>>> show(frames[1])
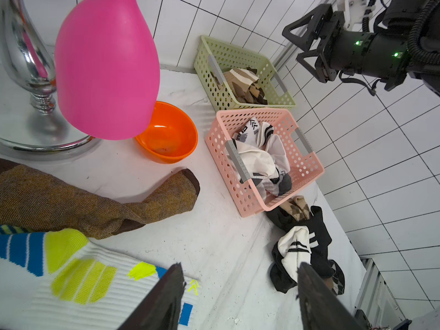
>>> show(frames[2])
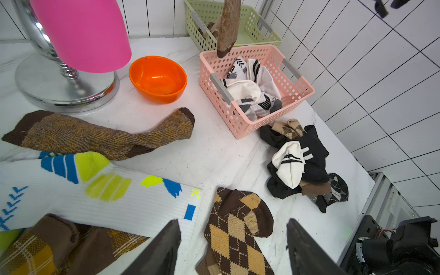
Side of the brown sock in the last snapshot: left.
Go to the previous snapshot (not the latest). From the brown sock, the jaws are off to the right as seen in the photo.
